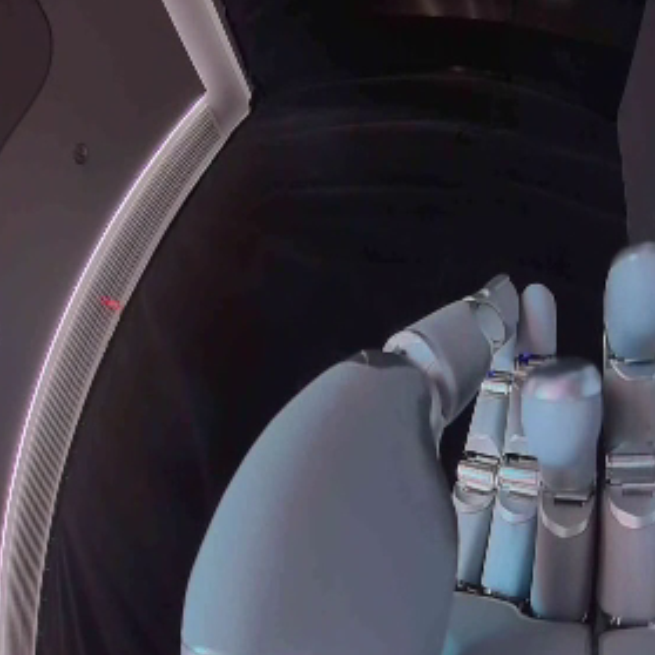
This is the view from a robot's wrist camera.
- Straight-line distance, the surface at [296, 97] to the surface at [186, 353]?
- Looks like 109.8 cm.
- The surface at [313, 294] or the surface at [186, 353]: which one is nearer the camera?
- the surface at [313, 294]
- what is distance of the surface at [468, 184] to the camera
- The camera is 82.3 cm from the surface at [468, 184].
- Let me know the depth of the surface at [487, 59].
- Somewhere near 91.2 cm.
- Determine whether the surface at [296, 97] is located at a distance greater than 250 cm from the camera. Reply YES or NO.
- NO
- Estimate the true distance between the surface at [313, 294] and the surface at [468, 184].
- Estimated: 49.1 cm.
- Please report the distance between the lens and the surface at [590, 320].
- Close to 52.6 cm.
